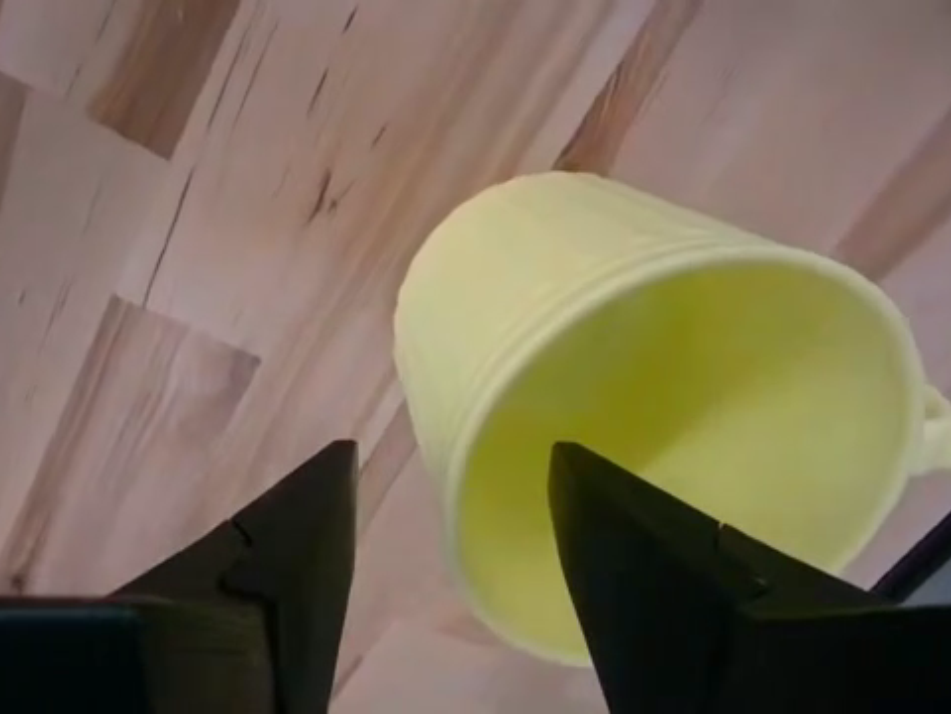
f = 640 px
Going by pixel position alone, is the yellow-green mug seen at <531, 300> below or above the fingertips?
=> In the photo, the yellow-green mug seen at <531, 300> is above the fingertips.
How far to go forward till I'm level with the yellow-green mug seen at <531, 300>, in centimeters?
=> That'd be 1.1 centimeters.
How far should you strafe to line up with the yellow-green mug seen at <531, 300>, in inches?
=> Best guess: 0.4 inches right.
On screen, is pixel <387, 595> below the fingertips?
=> Yes.
